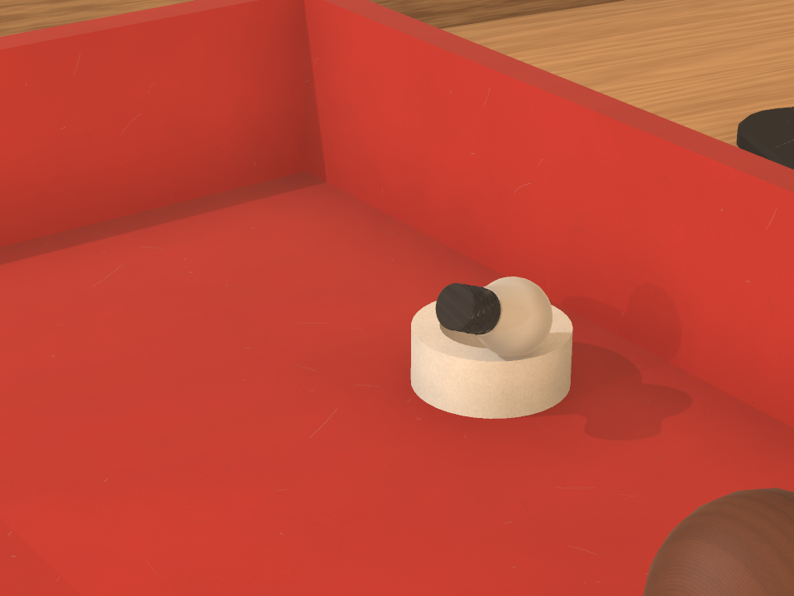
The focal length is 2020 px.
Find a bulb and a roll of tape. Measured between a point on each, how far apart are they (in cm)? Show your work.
Bulb: pixel (498, 314), depth ≈ 57.9 cm
Roll of tape: pixel (486, 371), depth ≈ 59.7 cm
Difference across the image ≈ 1.7 cm
Depth difference = 59.7 - 57.9 = 1.8 cm
Total distance = √(difference across the image² + depth difference²) = √(1.7² + 1.8²) = 2.5 cm
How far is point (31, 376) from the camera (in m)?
0.628
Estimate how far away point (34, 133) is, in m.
0.713
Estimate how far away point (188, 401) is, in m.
0.612
